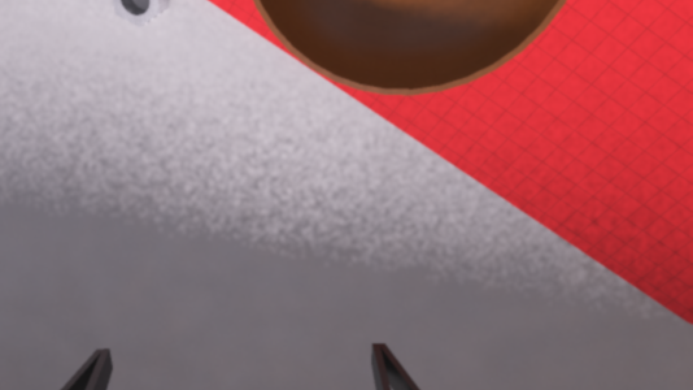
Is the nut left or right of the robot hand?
Left.

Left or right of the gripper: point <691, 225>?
Right.

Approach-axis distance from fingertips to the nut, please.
Approximately 0.209 m.

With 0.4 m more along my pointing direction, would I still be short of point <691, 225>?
Nope.

